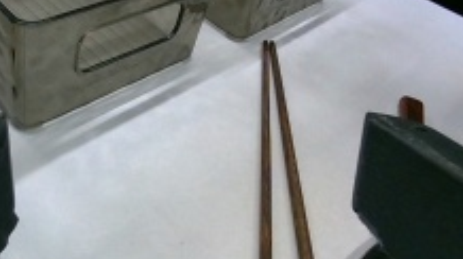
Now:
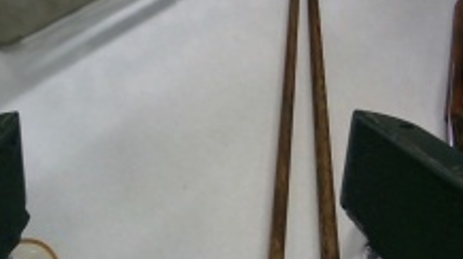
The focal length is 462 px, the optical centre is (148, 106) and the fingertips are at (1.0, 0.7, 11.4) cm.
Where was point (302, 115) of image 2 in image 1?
[279, 184]
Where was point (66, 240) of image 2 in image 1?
out of view
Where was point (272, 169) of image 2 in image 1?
[256, 229]
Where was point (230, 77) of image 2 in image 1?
[216, 156]
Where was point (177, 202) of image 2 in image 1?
[176, 255]
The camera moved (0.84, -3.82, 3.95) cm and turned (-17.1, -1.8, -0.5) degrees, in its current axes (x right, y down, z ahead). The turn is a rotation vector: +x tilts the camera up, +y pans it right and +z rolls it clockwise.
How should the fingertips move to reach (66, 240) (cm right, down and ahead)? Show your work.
Same point in image 1: out of view, so can't triangulate
Estimated depth ≈ 18.5 cm
Right of the camera = (x − centre x) × depth / focal length = (66 − 148) × 18.5 / 462 = -3.3 cm
Down from the camera = (y − centre y) × depth / focal length = (240 − 106) × 18.5 / 462 = 5.4 cm
Offset = (right, down, depth) − fingertips = (-3.3, 5.4, 18.5) − (1.0, 0.7, 11.4) = (-4.3, 4.7, 7.1) cm
Is that point where the fingertips would close? no
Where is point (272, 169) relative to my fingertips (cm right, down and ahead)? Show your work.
Same point in image 1: (256, 229)
Lens distortion: small
Corrected for the turn = (256, 229) rotated by (17.1, 1.8, 0.5) degrees = (267, 90)
Disparity in y = 90 − 169 = -79 px
Pixels from centre = 90 − 106 = -16 px
Depth = (focal length × move down − pixels from centre × move ahead) / disparity = (462 × (-3.82) − (-16) × 3.95) / (-79) = (-1764.84 − (-63.2)) / (-79) = -1701.64 / (-79) = 21.5 cm
Right of the camera = (x − centre x) × depth / focal length = (272 − 148) × 21.5 / 462 = 5.8 cm
Down from the camera = (y − centre y) × depth / focal length = (169 − 106) × 21.5 / 462 = 2.9 cm
Offset = (right, down, depth) − fingertips = (5.8, 2.9, 21.5) − (1.0, 0.7, 11.4) = (4.8, 2.2, 10.1) cm
Is that point where the fingertips would close? no
